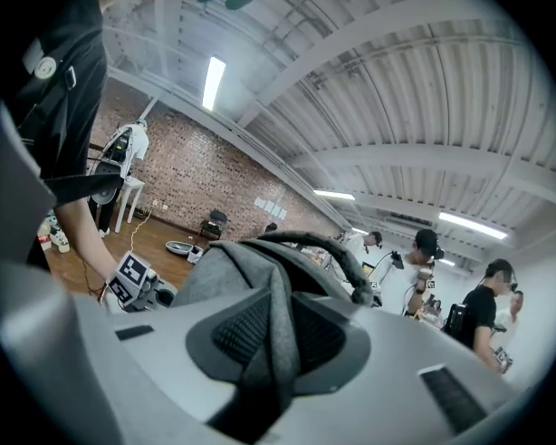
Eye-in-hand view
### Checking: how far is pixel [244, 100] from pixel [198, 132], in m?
1.40

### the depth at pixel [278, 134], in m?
2.84

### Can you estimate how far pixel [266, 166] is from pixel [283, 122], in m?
1.39

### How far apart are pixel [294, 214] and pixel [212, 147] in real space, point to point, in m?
3.27

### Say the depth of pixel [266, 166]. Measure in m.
3.62

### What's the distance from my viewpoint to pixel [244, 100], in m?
2.05

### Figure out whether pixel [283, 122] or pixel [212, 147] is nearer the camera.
pixel [283, 122]

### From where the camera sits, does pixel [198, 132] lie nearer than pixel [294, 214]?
Yes.

